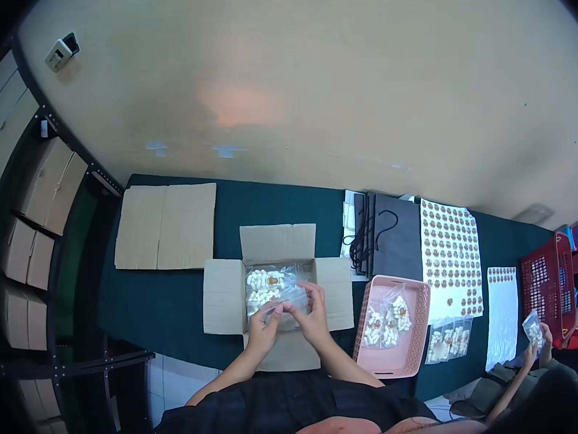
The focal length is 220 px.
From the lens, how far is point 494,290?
633 millimetres

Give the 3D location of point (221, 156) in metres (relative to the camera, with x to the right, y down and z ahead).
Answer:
(-0.217, -0.190, 0.665)

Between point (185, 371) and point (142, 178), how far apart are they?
1.227 metres

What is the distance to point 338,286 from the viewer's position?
22.01 inches

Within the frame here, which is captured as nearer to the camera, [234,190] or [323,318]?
[323,318]

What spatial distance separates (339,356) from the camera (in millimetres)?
368

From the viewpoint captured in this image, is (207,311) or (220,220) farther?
(220,220)

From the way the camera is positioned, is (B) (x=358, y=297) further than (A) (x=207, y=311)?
Yes

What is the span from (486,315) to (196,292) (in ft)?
3.667

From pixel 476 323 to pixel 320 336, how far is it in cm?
73.7

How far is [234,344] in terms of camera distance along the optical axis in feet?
1.875

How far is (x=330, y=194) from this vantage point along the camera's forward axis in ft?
2.613

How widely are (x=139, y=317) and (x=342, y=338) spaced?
665 mm

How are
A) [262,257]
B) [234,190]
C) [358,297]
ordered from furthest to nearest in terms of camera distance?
[234,190], [358,297], [262,257]

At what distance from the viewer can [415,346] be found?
21.50 inches

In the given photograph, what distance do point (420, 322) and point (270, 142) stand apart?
0.744 meters

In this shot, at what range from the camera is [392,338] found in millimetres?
574

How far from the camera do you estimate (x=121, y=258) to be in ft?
1.976

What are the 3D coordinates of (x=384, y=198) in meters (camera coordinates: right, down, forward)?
(0.338, -0.066, 0.736)

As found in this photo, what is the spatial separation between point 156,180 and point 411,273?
1.000 m

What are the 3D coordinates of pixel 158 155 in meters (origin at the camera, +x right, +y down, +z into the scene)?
(-0.447, -0.209, 0.643)

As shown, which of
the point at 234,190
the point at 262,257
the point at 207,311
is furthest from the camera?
the point at 234,190

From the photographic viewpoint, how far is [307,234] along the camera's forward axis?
0.558m
